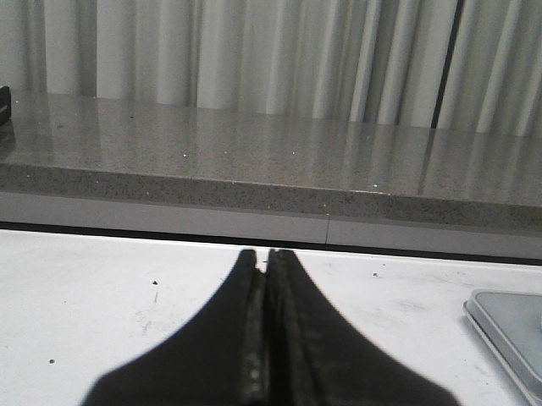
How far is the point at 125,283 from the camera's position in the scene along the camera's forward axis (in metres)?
0.482

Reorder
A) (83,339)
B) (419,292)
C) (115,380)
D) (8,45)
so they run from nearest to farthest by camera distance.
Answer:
(115,380) < (83,339) < (419,292) < (8,45)

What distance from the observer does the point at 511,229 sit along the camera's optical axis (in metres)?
0.604

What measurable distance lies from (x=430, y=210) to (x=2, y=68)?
1.110m

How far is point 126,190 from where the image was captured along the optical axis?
0.575 metres

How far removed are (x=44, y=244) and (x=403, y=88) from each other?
1006 millimetres

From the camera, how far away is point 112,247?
56.2 centimetres

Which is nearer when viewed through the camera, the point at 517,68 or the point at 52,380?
the point at 52,380

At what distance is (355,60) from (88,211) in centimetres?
84.4

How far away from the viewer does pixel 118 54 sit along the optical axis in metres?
1.109

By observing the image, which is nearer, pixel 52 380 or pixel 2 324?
pixel 52 380

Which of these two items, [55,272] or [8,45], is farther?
[8,45]

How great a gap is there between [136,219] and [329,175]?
0.295m

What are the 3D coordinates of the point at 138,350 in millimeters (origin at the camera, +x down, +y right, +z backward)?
(152, -121, -381)

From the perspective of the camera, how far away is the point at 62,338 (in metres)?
0.387

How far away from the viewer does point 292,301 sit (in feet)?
0.289

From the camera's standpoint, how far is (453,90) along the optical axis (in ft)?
3.863

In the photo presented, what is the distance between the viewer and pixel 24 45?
1101mm

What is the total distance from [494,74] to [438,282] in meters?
0.851

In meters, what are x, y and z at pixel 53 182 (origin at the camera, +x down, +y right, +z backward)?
(-0.003, -0.296, -0.569)

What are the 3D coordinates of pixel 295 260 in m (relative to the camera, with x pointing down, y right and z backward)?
(0.021, 0.006, -0.114)

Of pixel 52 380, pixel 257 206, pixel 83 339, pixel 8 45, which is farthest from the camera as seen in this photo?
pixel 8 45

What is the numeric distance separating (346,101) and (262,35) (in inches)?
11.84
